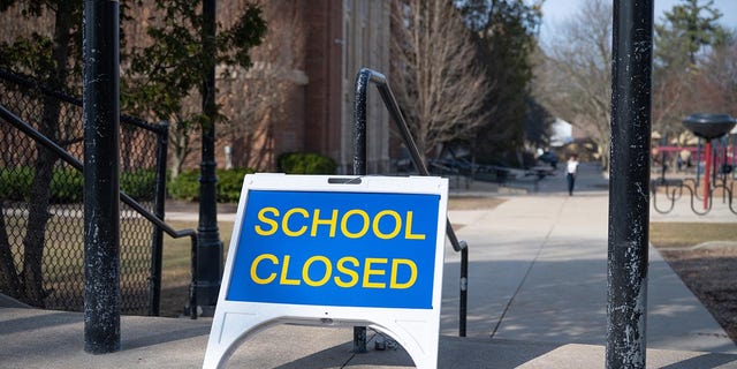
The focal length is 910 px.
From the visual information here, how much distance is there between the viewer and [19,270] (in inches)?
387

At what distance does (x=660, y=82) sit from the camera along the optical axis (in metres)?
56.2

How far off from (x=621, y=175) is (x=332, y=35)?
31208mm

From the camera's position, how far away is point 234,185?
81.6ft

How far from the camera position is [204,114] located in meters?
9.48

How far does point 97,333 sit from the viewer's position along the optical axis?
4934mm

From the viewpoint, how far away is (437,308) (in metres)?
4.33

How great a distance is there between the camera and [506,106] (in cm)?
4253

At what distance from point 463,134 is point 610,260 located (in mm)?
33436

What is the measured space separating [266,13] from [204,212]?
18.8 metres

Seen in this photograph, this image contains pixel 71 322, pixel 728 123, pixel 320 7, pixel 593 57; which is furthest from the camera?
pixel 593 57

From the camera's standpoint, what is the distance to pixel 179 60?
30.3ft

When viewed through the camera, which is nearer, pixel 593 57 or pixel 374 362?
pixel 374 362

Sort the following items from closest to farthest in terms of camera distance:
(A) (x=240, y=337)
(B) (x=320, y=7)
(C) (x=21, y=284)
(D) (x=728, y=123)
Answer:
(A) (x=240, y=337), (C) (x=21, y=284), (D) (x=728, y=123), (B) (x=320, y=7)

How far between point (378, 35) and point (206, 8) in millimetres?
33005

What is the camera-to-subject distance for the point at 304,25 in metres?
32.6

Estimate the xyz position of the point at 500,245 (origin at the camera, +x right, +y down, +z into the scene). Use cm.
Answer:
(243, 111, 1666)

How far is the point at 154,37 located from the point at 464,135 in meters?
29.4

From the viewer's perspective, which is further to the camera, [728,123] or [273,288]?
[728,123]

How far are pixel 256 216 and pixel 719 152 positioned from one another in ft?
148

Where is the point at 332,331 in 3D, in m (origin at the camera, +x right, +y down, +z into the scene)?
(-0.23, 0.94, 5.77)

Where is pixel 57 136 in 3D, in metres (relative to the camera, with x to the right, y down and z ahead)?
(-3.18, -0.49, 9.23)
